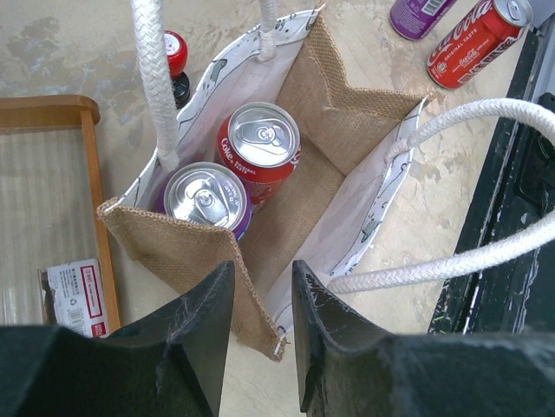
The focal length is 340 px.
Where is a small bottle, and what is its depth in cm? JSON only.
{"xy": [176, 47], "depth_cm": 29.8}
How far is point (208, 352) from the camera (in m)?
0.085
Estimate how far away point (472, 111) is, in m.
0.195
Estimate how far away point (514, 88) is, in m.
0.522
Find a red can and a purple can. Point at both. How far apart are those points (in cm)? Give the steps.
Red can: at (496, 23), depth: about 37.5 cm
Purple can: at (205, 193), depth: about 22.5 cm
Difference in the image plane: about 35.3 cm
Depth difference = 37.5 - 22.5 = 15.0 cm
Total distance = sqrt(difference in the image plane^2 + depth difference^2) = sqrt(35.3^2 + 15.0^2) = 38.4 cm
